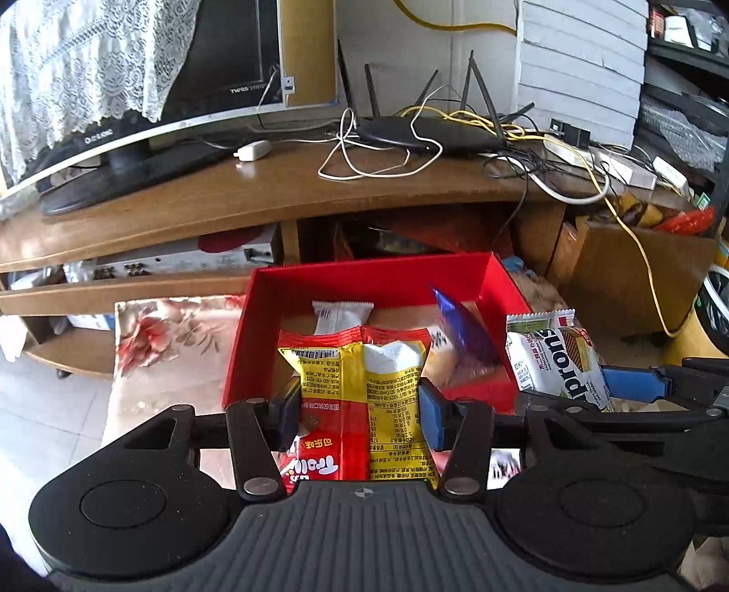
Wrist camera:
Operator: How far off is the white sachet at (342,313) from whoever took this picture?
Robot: 36.6cm
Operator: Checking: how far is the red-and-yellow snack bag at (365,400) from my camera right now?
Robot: 13.5cm
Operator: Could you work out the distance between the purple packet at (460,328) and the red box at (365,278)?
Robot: 12.5cm
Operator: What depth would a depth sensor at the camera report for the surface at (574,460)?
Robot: 6.0cm
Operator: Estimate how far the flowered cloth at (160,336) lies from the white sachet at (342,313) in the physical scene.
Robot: 23.8cm
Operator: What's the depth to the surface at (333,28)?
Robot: 39.2cm
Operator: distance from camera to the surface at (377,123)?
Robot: 52.9cm
